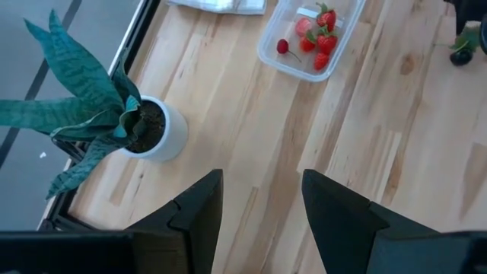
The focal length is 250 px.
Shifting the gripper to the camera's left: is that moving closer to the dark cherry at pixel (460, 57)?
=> no
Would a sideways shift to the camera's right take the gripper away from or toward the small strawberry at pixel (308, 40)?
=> toward
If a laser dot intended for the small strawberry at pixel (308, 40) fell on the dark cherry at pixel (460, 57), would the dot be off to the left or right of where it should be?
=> right
